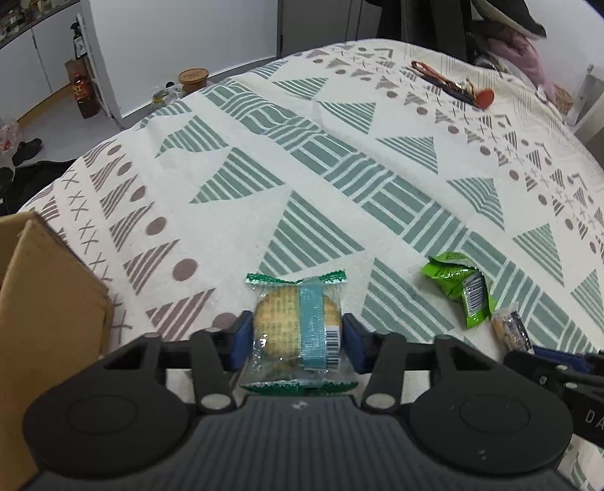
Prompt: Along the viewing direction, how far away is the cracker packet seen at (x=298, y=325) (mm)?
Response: 131 mm

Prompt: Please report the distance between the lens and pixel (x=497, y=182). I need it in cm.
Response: 23.9 cm

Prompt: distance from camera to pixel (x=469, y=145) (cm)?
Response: 27.1 cm

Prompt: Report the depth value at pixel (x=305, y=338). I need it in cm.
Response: 12.7 cm

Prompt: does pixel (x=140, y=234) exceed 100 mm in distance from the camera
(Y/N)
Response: Y

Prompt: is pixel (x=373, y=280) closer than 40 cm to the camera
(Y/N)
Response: Y

